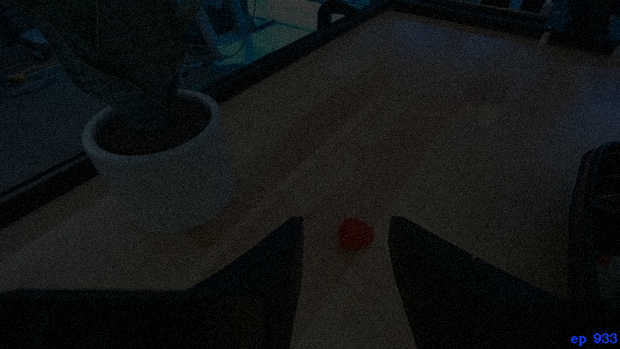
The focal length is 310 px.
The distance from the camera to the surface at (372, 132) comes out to 341 millimetres.
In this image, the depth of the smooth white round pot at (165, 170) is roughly 201 millimetres.
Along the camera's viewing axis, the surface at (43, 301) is 35 millimetres out.
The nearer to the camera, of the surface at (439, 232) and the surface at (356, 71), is the surface at (439, 232).
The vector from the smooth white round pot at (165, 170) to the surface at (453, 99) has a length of 349 millimetres.
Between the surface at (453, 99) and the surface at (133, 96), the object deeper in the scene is the surface at (453, 99).
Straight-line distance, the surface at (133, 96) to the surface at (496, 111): 381 millimetres.
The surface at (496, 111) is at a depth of 376 millimetres.
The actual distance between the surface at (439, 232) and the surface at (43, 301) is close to 246 millimetres.
